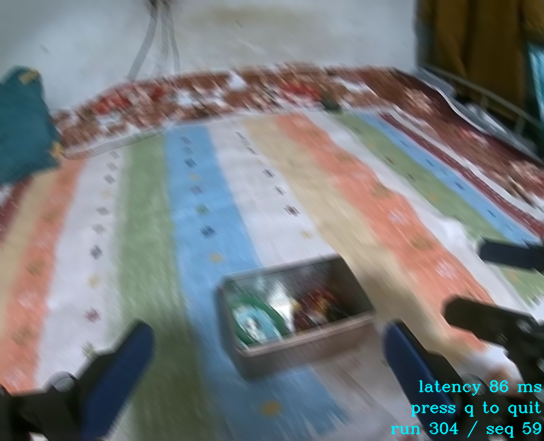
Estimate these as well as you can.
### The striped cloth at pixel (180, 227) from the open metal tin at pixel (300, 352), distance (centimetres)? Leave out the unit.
28.9

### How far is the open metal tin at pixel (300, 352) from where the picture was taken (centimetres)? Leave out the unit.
25.3

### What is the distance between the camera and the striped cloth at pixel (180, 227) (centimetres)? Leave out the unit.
44.8

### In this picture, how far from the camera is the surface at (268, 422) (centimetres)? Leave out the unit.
21.1

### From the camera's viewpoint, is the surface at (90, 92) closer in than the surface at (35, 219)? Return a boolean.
False

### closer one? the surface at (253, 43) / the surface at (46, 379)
surface at (46, 379)

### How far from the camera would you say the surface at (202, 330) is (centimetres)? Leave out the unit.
30.7

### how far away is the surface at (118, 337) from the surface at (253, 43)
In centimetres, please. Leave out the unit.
108.7

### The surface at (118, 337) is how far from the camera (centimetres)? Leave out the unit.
28.3

